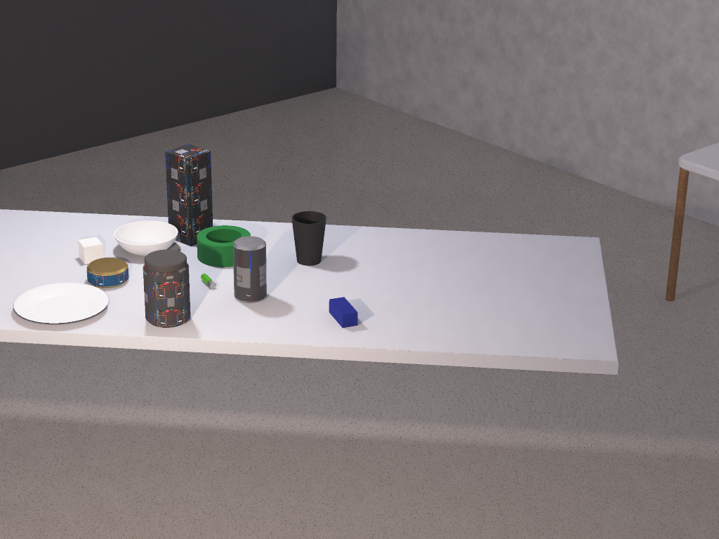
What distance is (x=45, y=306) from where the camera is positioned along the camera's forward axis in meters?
2.941

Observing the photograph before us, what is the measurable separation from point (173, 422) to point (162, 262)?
106.4 cm

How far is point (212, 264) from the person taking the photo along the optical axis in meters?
3.136

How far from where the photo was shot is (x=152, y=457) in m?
3.651

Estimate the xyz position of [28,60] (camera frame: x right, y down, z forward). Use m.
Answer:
(-1.209, -0.763, 5.391)

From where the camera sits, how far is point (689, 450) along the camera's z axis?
3.717m

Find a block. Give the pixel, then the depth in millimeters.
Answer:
(343,312), 2877 millimeters

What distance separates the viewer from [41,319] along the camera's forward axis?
2.868 metres

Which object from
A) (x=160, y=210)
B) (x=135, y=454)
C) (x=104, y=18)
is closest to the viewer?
(x=135, y=454)

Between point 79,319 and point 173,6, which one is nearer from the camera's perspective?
point 79,319

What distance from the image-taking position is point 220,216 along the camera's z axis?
200.02 inches

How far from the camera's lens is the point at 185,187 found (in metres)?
3.180

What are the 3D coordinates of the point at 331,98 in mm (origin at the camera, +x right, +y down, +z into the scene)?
(-121, -729, 6296)

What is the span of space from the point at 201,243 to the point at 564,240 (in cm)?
80.9

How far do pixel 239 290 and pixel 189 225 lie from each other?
0.307 metres

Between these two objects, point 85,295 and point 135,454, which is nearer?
point 85,295

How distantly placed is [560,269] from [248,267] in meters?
0.684

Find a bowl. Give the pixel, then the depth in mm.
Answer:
(145,236), 3248 mm

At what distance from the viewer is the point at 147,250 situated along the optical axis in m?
3.144
